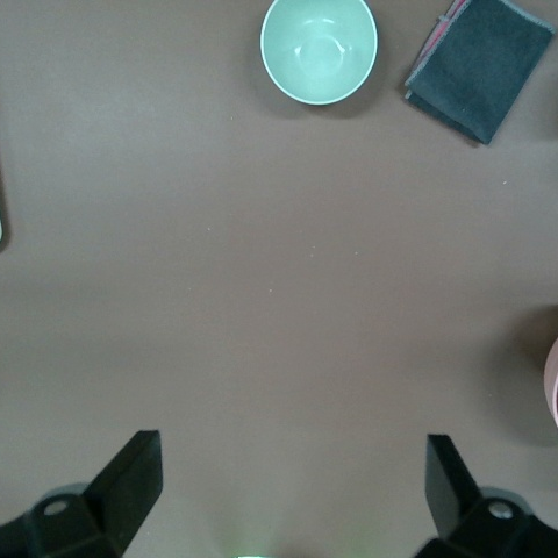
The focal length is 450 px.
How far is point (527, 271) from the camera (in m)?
0.557
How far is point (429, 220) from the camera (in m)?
0.547
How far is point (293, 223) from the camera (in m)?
0.552
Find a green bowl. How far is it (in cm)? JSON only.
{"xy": [317, 43], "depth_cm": 49.7}
